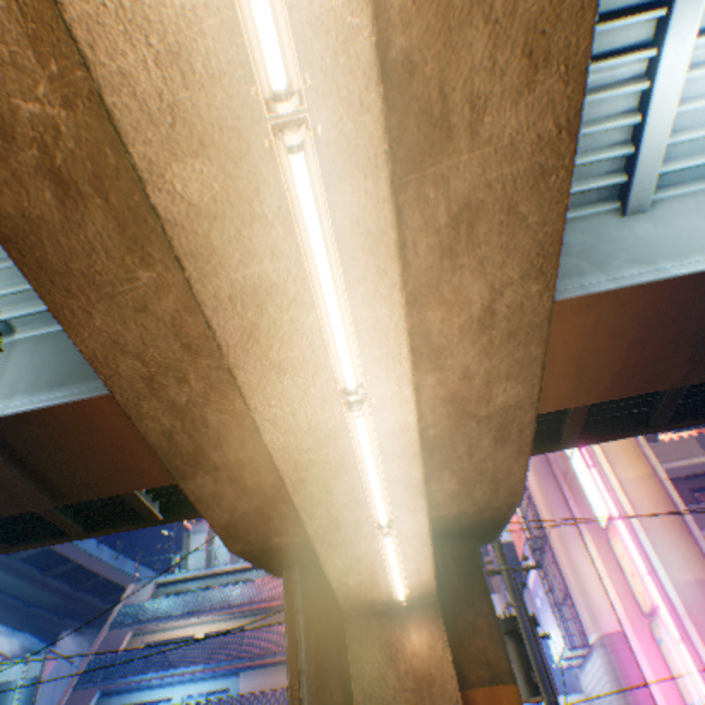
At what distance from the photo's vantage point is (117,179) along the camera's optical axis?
3.95 meters

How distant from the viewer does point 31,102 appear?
3.53 metres

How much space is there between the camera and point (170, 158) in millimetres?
3278

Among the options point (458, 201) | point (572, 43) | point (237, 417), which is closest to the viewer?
point (572, 43)

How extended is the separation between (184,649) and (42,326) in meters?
20.7

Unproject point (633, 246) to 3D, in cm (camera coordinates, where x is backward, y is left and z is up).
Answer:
(-691, -336, 125)

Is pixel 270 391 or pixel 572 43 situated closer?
pixel 572 43

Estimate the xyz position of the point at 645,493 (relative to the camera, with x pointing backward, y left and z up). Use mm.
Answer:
(-23200, -12208, -5962)

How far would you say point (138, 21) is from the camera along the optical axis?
2802 millimetres

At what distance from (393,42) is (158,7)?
58.6 inches

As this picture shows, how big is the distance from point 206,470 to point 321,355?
9.29ft

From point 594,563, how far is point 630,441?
647 cm

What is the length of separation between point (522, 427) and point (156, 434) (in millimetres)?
4270

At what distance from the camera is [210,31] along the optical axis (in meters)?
2.88

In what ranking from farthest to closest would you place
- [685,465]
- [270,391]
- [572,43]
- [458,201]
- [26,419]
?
[685,465] → [26,419] → [270,391] → [458,201] → [572,43]

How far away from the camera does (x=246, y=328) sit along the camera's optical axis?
167 inches

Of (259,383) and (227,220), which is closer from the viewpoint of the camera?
(227,220)

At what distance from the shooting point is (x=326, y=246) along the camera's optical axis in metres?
3.79

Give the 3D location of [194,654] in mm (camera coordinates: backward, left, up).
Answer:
(-22568, 6880, -13144)

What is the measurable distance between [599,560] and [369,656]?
1648 centimetres

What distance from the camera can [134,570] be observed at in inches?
1879

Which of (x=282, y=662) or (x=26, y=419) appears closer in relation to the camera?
(x=26, y=419)

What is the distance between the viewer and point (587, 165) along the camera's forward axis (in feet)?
23.5
